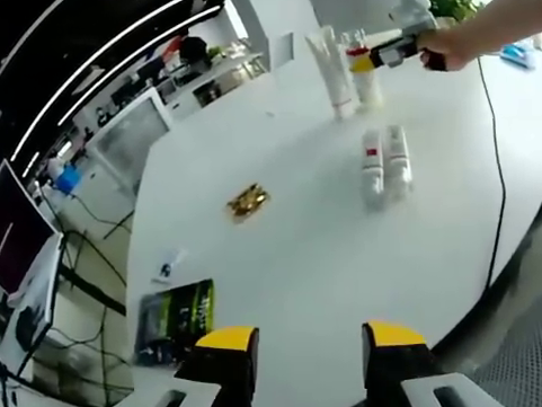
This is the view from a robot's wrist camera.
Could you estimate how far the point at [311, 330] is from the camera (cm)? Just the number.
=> 19.7
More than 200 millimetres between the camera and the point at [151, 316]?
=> yes
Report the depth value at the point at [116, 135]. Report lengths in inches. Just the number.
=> 36.9
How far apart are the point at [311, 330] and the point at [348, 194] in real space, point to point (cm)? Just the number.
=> 17.4
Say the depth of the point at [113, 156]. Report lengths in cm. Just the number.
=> 98.4
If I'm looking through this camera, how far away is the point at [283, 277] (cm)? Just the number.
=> 25.2
